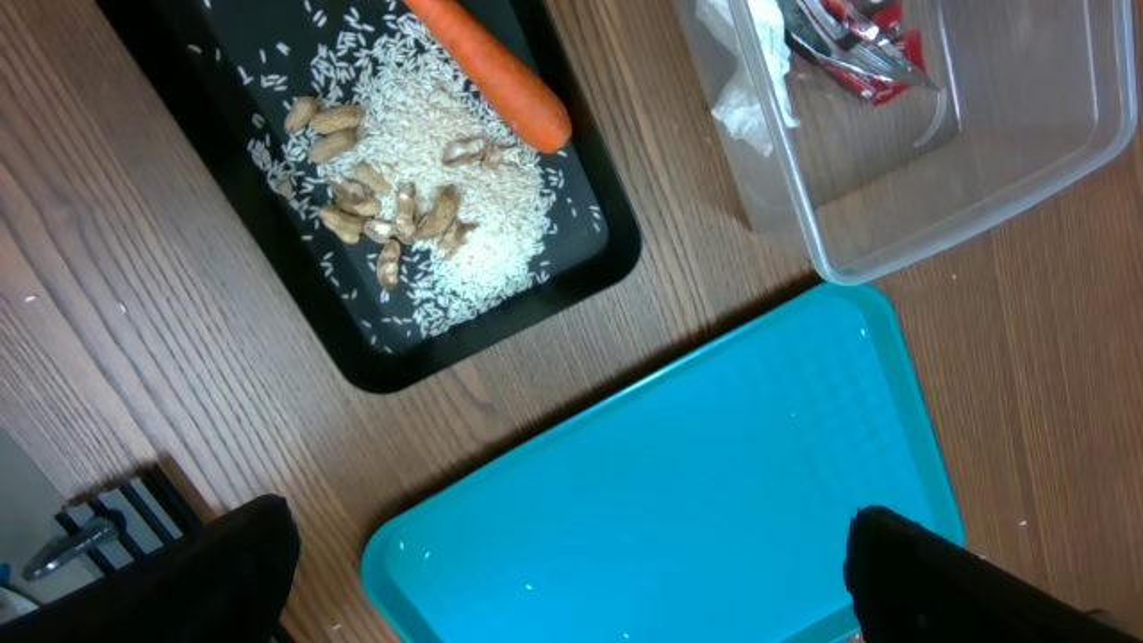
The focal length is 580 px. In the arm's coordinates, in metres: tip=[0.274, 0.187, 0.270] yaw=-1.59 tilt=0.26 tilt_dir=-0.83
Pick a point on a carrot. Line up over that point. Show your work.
Carrot: at (525, 100)
Where the gripper would land: (487, 257)
Offset right in the image ≈ 0.021 m
Offset up in the image ≈ 0.087 m
Image right, in the arm's axes = (cos(yaw), sin(yaw)) = (cos(-1.59), sin(-1.59)) = (-0.019, -1.000)
Image up, in the arm's axes = (-sin(yaw), cos(yaw)) = (1.000, -0.019)
Move = offset right * image right + offset up * image up = 0.021 * (-0.019, -1.000) + 0.087 * (1.000, -0.019) = (0.087, -0.023) m
Goal = tip + move = (0.274, 0.187) + (0.087, -0.023) = (0.361, 0.164) m
Length of the move = sqrt(0.087^2 + (-0.023)^2) = 0.090 m
Lined up before moving (within 0.02 m)? 0.090 >= 0.02, so no
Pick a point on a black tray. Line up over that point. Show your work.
Black tray: at (386, 358)
Where the gripper would land: (487, 257)
Offset right in the image ≈ -0.064 m
Offset up in the image ≈ -0.062 m
Image right, in the arm's axes = (cos(yaw), sin(yaw)) = (cos(-1.59), sin(-1.59)) = (-0.019, -1.000)
Image up, in the arm's axes = (-sin(yaw), cos(yaw)) = (1.000, -0.019)
Move = offset right * image right + offset up * image up = -0.064 * (-0.019, -1.000) + (-0.062) * (1.000, -0.019) = (-0.061, 0.065) m
Goal = tip + move = (0.274, 0.187) + (-0.061, 0.065) = (0.213, 0.252) m
Length of the move = sqrt((-0.061)^2 + 0.065^2) = 0.089 m
Lined up before moving (within 0.02 m)? 0.089 >= 0.02, so no
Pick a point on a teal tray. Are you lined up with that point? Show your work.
Teal tray: at (652, 527)
Where the gripper would land: (487, 257)
Offset right in the image ≈ 0.116 m
Offset up in the image ≈ -0.206 m
Image right, in the arm's axes = (cos(yaw), sin(yaw)) = (cos(-1.59), sin(-1.59)) = (-0.019, -1.000)
Image up, in the arm's axes = (-sin(yaw), cos(yaw)) = (1.000, -0.019)
Move = offset right * image right + offset up * image up = 0.116 * (-0.019, -1.000) + (-0.206) * (1.000, -0.019) = (-0.208, -0.112) m
Goal = tip + move = (0.274, 0.187) + (-0.208, -0.112) = (0.066, 0.075) m
Length of the move = sqrt((-0.208)^2 + (-0.112)^2) = 0.236 m
Lined up (within 0.02 m)? 0.236 >= 0.02, so no
